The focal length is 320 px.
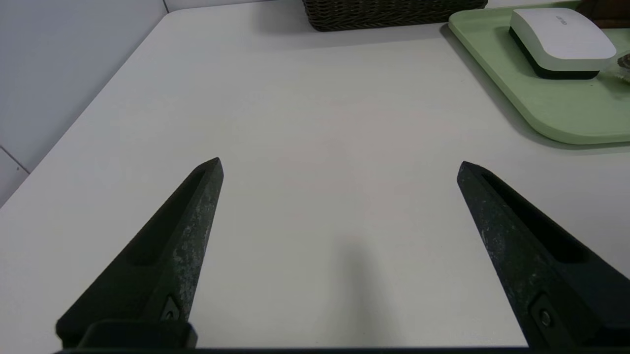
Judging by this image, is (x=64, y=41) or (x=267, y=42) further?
(x=267, y=42)

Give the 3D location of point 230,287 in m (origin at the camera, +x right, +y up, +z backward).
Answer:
(-0.048, -0.063, -0.182)

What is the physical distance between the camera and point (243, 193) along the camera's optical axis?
233 mm

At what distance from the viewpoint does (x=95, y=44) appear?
1.215 feet

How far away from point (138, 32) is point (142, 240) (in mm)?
494

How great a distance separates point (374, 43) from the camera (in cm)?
39.4

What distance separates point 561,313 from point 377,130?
0.215m

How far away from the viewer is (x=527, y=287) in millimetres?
82

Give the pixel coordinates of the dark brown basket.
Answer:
(393, 13)

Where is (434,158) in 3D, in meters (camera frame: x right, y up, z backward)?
(0.092, 0.016, -0.242)

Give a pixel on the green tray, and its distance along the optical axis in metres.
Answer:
[551, 107], 0.270 metres

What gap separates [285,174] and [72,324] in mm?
188

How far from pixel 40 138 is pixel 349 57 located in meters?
0.323

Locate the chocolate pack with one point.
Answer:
[624,61]

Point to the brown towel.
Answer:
[608, 13]

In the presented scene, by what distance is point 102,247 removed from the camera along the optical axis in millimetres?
210

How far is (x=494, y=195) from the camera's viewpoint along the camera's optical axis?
0.099 m

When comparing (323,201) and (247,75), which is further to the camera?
(247,75)

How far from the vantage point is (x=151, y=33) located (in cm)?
48.4

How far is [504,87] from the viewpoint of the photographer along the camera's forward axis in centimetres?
28.9

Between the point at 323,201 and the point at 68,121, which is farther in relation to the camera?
the point at 68,121
